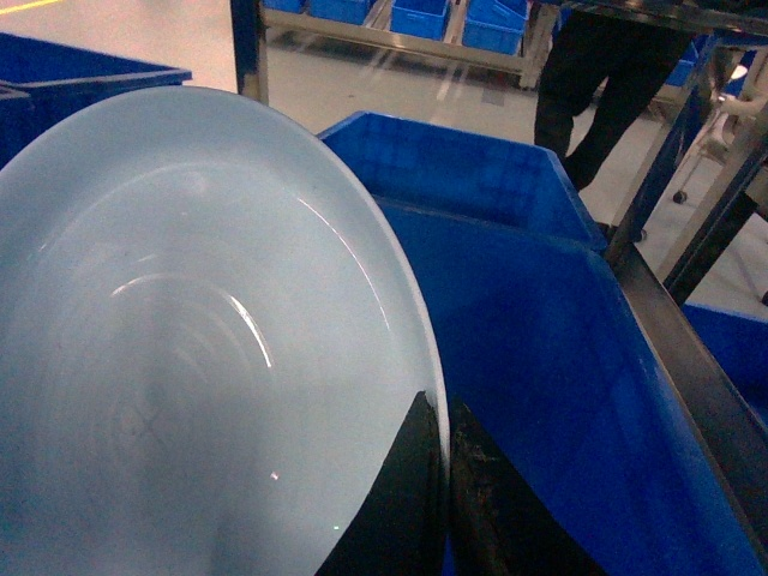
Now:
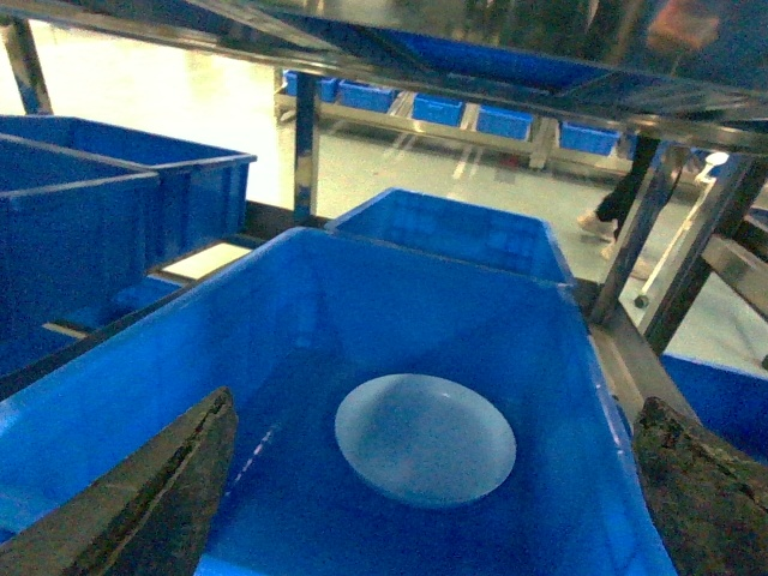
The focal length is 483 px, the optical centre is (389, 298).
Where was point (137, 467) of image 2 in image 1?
on the gripper
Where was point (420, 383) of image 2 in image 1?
hidden
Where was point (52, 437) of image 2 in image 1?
out of view
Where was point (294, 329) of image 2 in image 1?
hidden
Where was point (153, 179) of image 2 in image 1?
[23, 101]
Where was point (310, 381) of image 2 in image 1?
hidden
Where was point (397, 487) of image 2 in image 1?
hidden
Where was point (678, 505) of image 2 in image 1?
on the gripper
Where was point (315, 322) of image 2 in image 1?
hidden
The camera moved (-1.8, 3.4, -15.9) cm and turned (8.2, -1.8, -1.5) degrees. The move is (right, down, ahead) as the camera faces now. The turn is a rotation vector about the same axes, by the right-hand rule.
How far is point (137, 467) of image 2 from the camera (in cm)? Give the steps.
Same point in image 1: it moves with the camera, so can't triangulate
Depth by eye ≈ 7.4 cm
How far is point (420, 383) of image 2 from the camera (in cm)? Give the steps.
Same point in image 1: hidden, so can't triangulate
Depth by eye ≈ 58.1 cm
